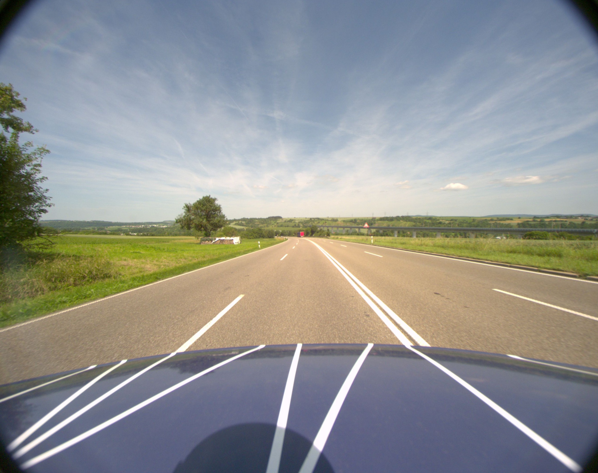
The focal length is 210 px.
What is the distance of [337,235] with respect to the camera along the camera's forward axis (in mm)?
67810

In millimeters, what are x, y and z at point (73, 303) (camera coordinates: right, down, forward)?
(-5936, 1699, 5497)

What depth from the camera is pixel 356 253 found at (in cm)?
1689

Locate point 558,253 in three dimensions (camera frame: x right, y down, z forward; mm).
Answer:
(10675, 604, 8680)

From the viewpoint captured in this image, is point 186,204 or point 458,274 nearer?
point 458,274

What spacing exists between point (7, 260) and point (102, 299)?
3657 mm

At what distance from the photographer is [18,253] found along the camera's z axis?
21.9 ft

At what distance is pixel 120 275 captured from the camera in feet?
29.5

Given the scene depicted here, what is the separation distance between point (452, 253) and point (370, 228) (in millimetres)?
19471

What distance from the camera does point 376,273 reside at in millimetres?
8564

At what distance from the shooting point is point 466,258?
433 inches

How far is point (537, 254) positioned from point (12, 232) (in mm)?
19697

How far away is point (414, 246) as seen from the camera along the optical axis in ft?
67.1

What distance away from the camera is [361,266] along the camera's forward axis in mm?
10396

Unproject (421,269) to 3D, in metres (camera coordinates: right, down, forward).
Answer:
(5.32, 1.33, 9.19)

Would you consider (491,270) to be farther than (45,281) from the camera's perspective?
Yes

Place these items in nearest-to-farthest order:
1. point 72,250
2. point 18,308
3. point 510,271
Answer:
point 18,308 → point 510,271 → point 72,250

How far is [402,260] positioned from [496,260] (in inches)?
159

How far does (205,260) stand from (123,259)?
447 cm

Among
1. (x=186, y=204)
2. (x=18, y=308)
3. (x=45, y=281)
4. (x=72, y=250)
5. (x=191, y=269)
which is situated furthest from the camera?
(x=186, y=204)

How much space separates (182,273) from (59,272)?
12.7 ft

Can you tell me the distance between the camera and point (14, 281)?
5.92 m
